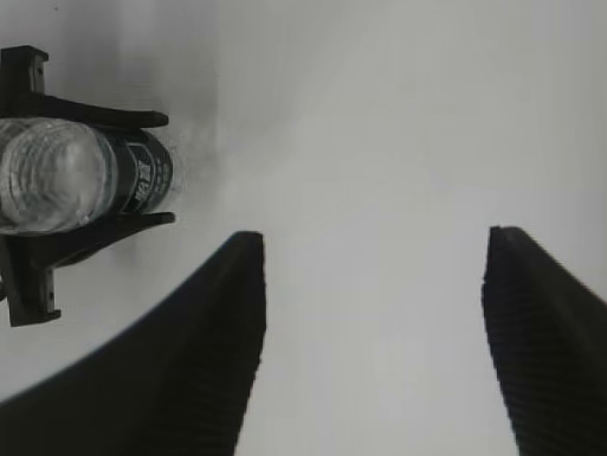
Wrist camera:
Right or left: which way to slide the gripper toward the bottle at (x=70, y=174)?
Left, that's it.
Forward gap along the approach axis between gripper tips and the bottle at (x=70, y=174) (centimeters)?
Close to 14 centimeters.
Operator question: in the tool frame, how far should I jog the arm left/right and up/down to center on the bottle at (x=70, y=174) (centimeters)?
Move the gripper 13 centimeters left and 4 centimeters down.
